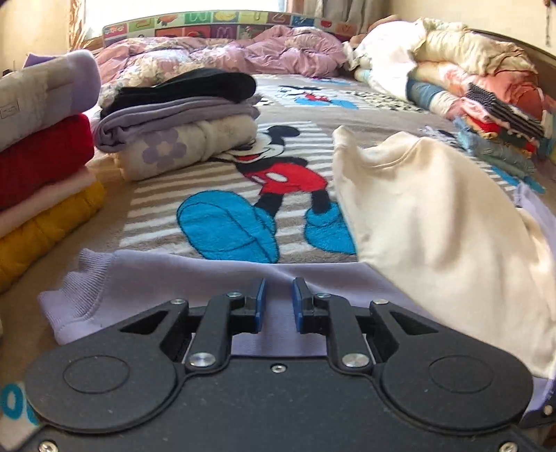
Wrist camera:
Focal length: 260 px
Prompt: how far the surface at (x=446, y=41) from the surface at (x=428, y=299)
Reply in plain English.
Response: roughly 104.0 centimeters

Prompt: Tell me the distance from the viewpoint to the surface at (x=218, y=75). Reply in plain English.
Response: I'd estimate 32.5 centimeters.

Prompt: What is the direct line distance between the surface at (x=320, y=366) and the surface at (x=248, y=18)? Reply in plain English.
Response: Approximately 180.4 centimeters.

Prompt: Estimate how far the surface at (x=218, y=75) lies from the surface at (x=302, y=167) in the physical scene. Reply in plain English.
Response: About 18.6 centimeters apart.

